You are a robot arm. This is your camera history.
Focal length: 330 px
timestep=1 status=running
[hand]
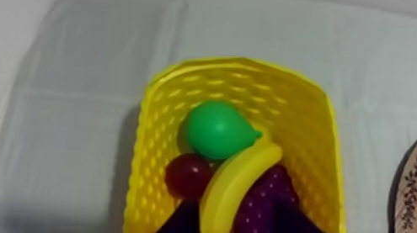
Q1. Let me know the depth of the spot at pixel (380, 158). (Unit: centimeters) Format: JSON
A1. {"result_cm": 38.8}

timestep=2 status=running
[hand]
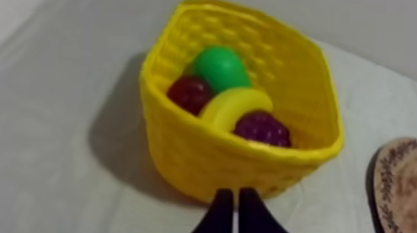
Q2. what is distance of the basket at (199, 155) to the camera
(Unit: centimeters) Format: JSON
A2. {"result_cm": 26.4}

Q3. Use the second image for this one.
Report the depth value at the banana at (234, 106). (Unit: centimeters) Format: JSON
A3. {"result_cm": 34.3}

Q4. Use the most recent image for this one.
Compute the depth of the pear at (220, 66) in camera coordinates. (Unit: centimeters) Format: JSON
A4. {"result_cm": 38.2}

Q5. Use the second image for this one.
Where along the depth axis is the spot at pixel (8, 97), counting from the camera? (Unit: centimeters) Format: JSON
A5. {"result_cm": 35.7}

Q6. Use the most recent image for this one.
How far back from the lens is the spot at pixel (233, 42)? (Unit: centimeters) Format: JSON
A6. {"result_cm": 42.8}

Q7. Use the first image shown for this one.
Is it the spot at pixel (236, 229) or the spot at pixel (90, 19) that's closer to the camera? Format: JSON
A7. {"result": "spot at pixel (236, 229)"}

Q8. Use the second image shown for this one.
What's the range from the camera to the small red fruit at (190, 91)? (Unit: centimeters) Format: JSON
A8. {"result_cm": 36.1}

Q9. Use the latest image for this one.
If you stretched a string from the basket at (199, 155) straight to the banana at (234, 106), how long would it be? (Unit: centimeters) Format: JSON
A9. {"result_cm": 9.6}

